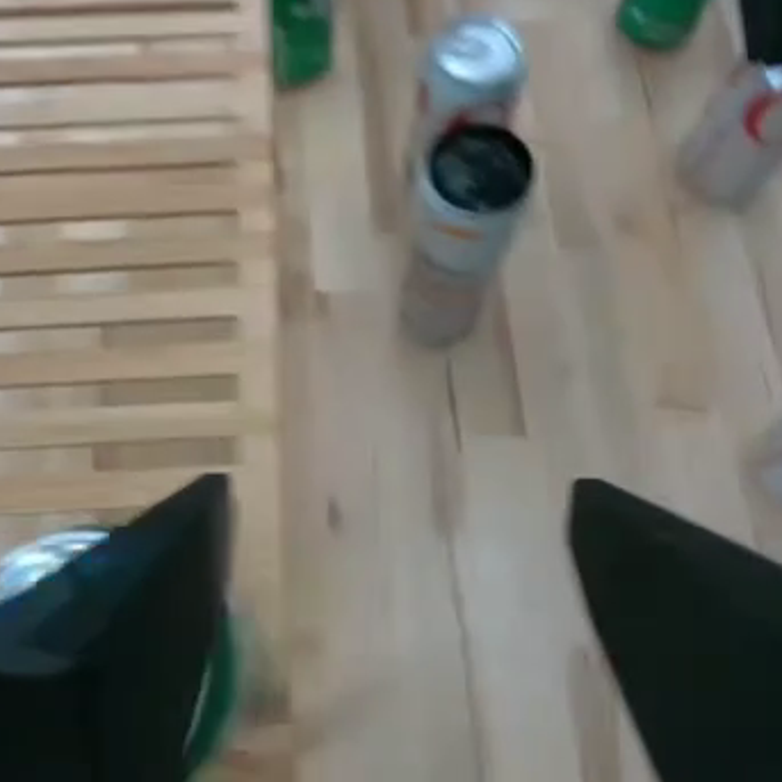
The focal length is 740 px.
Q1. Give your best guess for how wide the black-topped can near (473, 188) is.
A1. 5.0 cm

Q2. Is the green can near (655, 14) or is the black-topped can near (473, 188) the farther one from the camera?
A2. the green can

